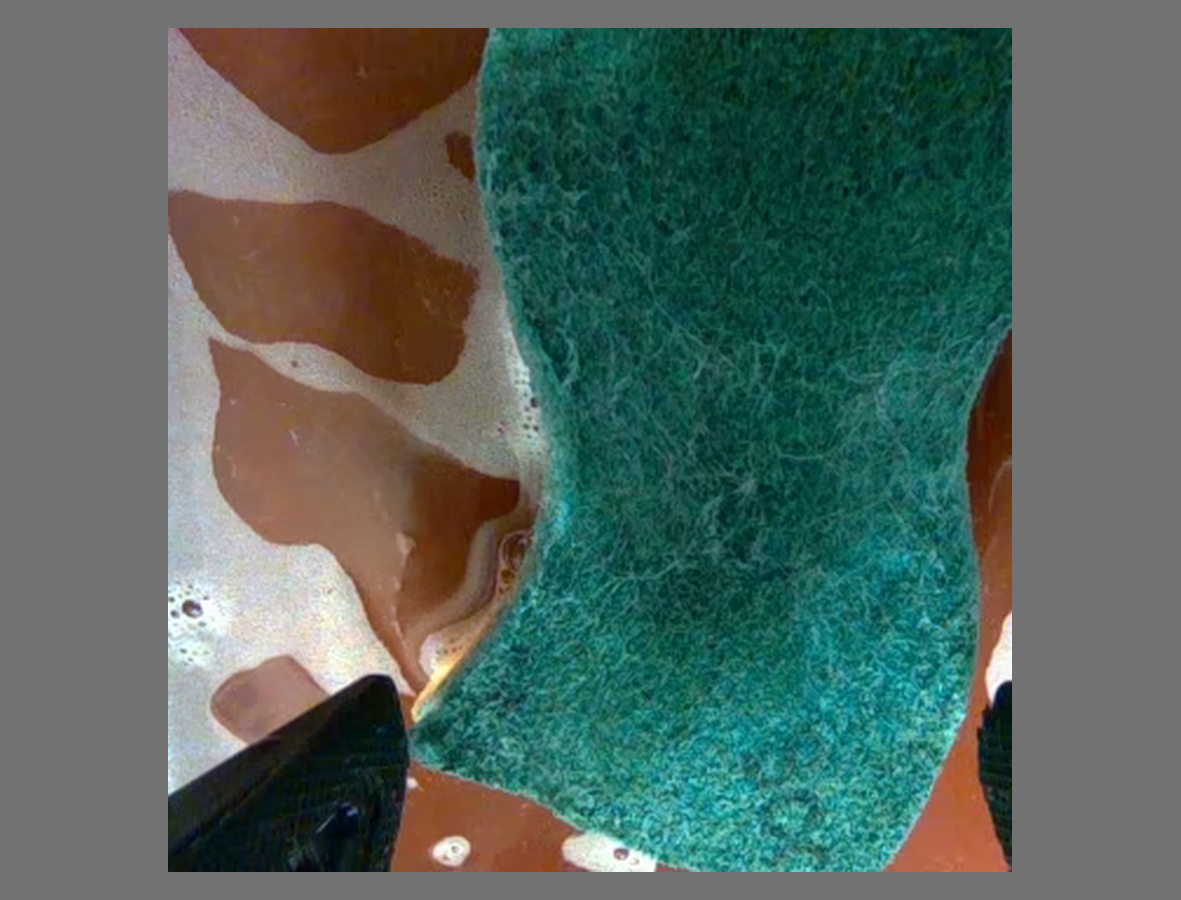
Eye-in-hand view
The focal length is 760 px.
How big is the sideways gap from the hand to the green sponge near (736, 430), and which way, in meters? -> right by 0.005
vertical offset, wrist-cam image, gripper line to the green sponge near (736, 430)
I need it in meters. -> up by 0.038
